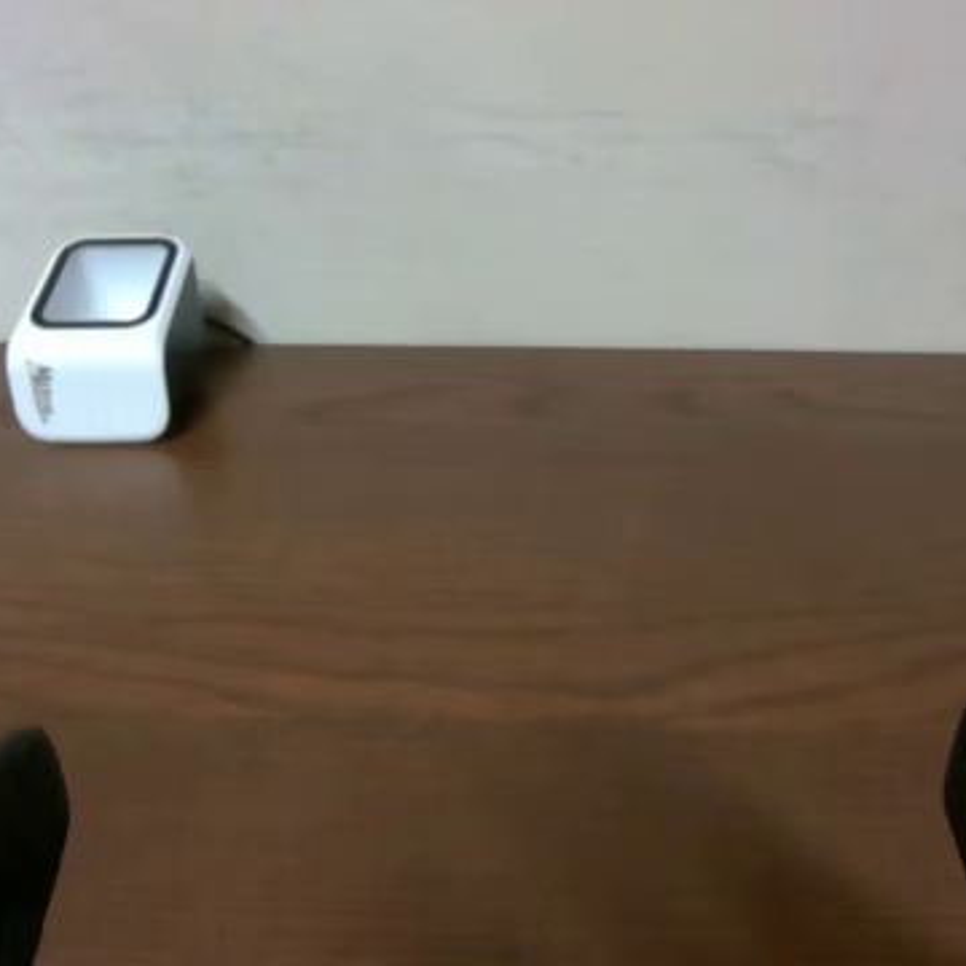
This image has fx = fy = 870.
the white box-shaped barcode scanner side relative to gripper (left/right)	Left.
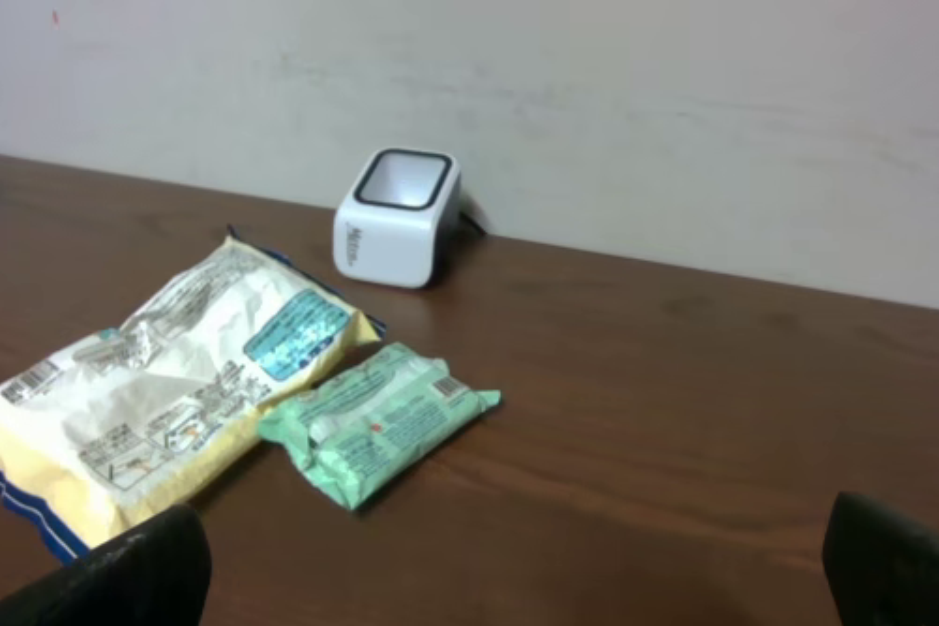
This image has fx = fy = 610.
the barcode at (32, 381) side relative to gripper (left/right)	Left.
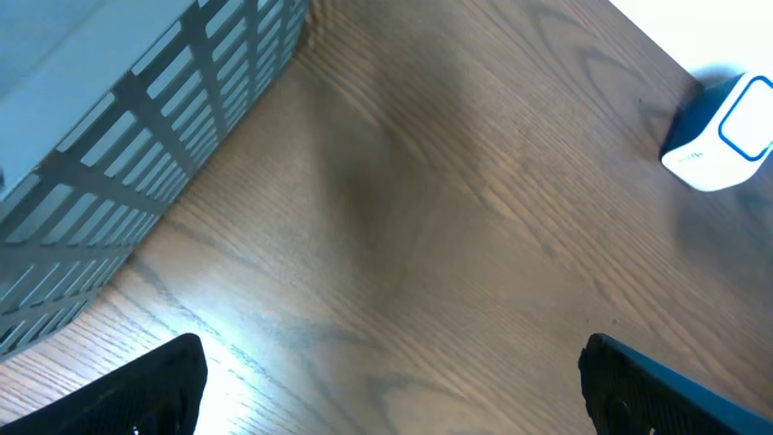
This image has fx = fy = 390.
the grey slatted basket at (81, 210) side relative to gripper (left/right)	Left.
